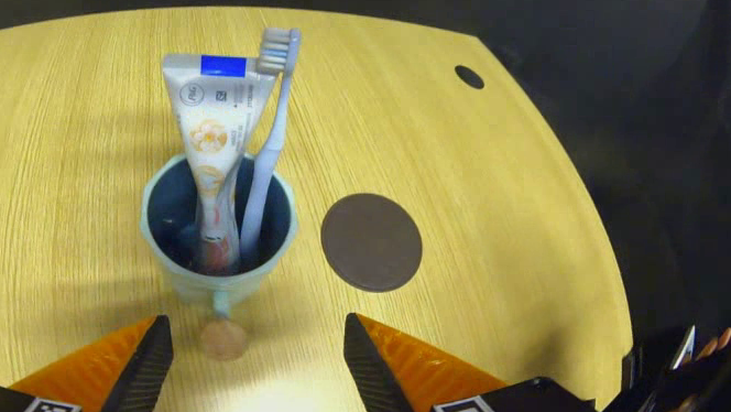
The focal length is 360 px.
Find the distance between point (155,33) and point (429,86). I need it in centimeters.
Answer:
~39.4 cm
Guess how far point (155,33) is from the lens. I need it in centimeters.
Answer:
~33.7 cm
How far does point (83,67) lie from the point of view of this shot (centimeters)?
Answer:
~28.3 cm
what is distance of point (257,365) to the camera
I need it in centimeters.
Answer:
~23.6 cm
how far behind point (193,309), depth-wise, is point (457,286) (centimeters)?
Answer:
~11.1 cm
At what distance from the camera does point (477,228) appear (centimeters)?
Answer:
~39.8 cm
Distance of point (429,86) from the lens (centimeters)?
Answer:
~49.7 cm
